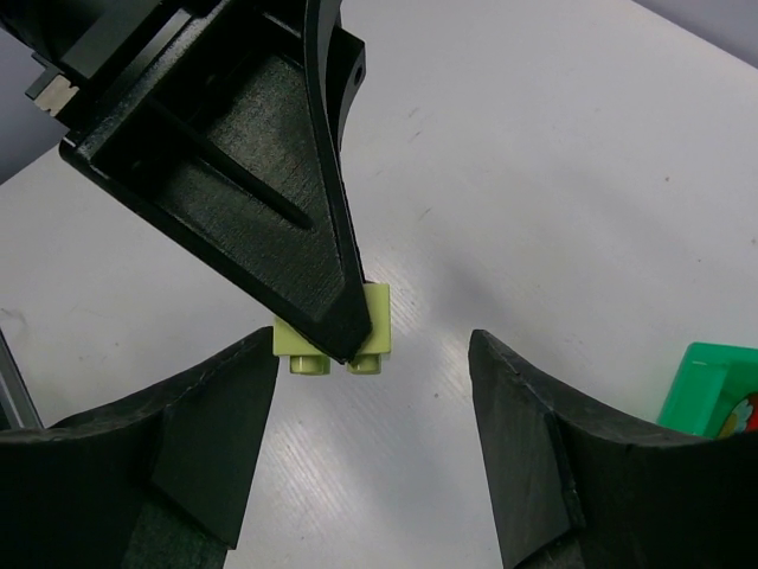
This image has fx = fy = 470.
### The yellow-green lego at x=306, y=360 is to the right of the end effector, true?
Nope

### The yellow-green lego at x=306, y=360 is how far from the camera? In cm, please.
12.5 cm

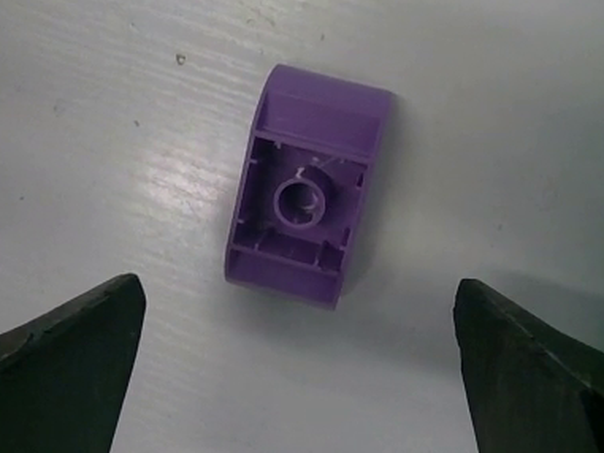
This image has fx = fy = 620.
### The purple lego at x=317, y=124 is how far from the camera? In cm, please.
15.4 cm

